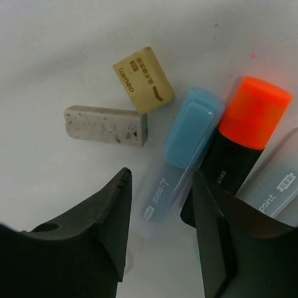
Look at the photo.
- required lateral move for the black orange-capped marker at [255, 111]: right
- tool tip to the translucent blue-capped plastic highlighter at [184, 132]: 1.0 inches
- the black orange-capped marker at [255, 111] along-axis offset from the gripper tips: 0.7 inches
